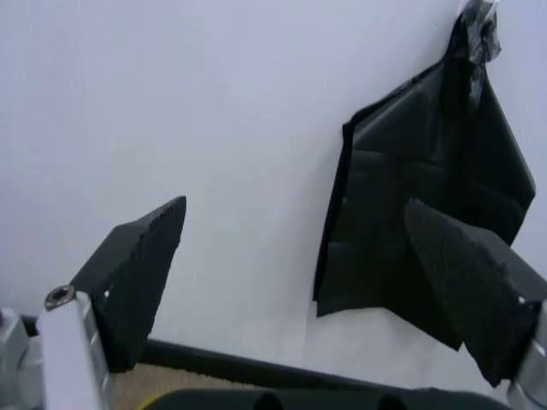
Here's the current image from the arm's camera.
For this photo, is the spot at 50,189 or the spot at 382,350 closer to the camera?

The spot at 50,189

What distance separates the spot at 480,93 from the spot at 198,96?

16.8 inches

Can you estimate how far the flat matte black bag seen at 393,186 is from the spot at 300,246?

7.1 inches

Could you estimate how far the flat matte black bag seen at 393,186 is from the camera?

17.7 inches

